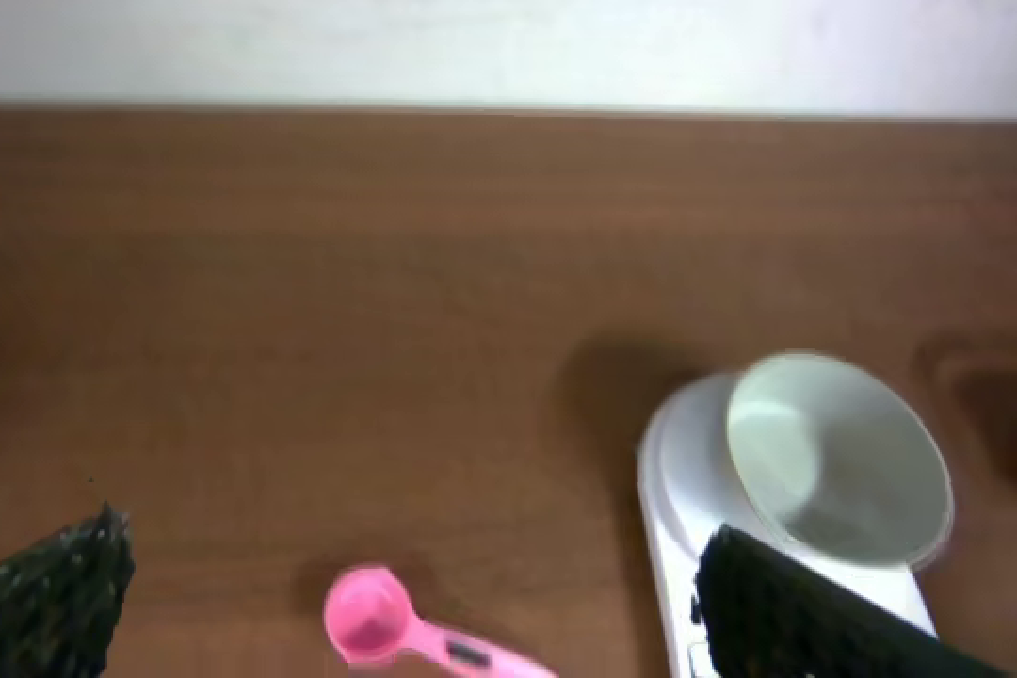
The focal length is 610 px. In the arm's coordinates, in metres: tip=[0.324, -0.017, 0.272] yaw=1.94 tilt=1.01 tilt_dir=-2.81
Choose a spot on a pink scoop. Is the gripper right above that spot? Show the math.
Pink scoop: pixel (375, 624)
Going straight down, the gripper lands at: (391, 669)
Offset right in the picture ≈ -0.009 m
Offset up in the picture ≈ 0.023 m
Picture right, in the arm's axes = (cos(yaw), sin(yaw)) = (cos(1.94), sin(1.94)) = (-0.361, 0.933)
Picture up, in the arm's axes = (-sin(yaw), cos(yaw)) = (-0.933, -0.361)
Move = offset right × picture right + offset up × picture up = -0.009 × (-0.361, 0.933) + 0.023 × (-0.933, -0.361) = (-0.018, -0.017) m
New position = tip + move = (0.324, -0.017) + (-0.018, -0.017) = (0.306, -0.034) m
Distance to move = √((-0.018)² + (-0.017)²) = 0.025 m
Lined up (within 0.02 m)? 0.025 ≥ 0.02, so no
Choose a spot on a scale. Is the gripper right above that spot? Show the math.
Scale: pixel (690, 486)
Going straight down, the gripper lands at: (391, 669)
Offset right in the picture ≈ 0.172 m
Offset up in the picture ≈ 0.094 m
Picture right, in the arm's axes = (cos(yaw), sin(yaw)) = (cos(1.94), sin(1.94)) = (-0.361, 0.933)
Picture up, in the arm's axes = (-sin(yaw), cos(yaw)) = (-0.933, -0.361)
Move = offset right × picture right + offset up × picture up = 0.172 × (-0.361, 0.933) + 0.094 × (-0.933, -0.361) = (-0.150, 0.127) m
New position = tip + move = (0.324, -0.017) + (-0.150, 0.127) = (0.174, 0.110) m
Distance to move = √((-0.150)² + 0.127²) = 0.197 m
Lined up (within 0.02 m)? 0.197 ≥ 0.02, so no
